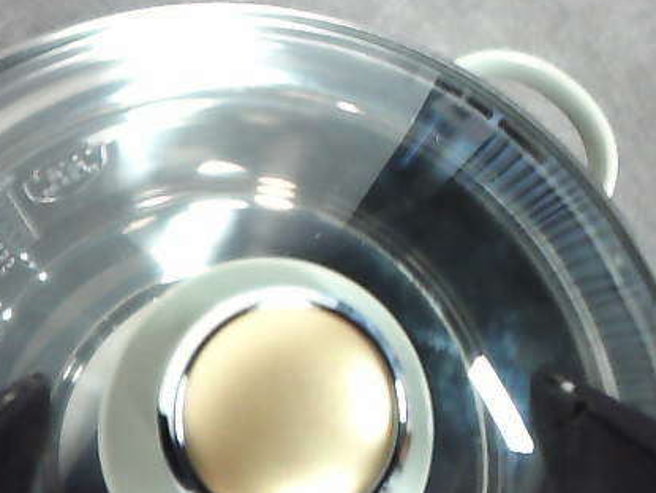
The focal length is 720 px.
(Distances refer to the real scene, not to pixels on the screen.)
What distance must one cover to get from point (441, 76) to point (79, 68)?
0.106 meters

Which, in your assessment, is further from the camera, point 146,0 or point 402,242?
point 146,0

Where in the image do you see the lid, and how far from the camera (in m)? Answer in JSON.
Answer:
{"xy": [248, 122], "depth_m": 0.221}

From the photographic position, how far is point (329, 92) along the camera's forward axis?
221 millimetres

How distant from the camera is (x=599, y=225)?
22.0 cm

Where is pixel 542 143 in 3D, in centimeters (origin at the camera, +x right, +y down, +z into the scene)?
(6.5, -3.1, 22.2)

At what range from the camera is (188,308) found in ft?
0.474

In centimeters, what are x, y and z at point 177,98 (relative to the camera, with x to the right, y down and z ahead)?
(-4.4, -4.4, 21.0)

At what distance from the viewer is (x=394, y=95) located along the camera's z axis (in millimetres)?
223

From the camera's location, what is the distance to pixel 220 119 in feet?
0.716

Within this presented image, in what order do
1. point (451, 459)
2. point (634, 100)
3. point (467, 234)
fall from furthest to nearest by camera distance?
point (634, 100) → point (451, 459) → point (467, 234)

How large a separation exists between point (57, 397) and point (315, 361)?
0.478 feet

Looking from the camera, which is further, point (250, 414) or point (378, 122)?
point (378, 122)

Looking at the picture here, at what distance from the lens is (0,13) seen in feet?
1.126

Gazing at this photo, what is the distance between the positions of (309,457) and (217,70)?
12.6 centimetres

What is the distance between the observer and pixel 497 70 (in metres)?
0.246

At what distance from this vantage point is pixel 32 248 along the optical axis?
21.1cm

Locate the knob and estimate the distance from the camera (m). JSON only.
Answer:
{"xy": [285, 419], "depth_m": 0.128}

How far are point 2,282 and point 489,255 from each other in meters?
0.154

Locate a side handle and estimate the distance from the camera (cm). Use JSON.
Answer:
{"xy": [576, 98], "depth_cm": 23.7}
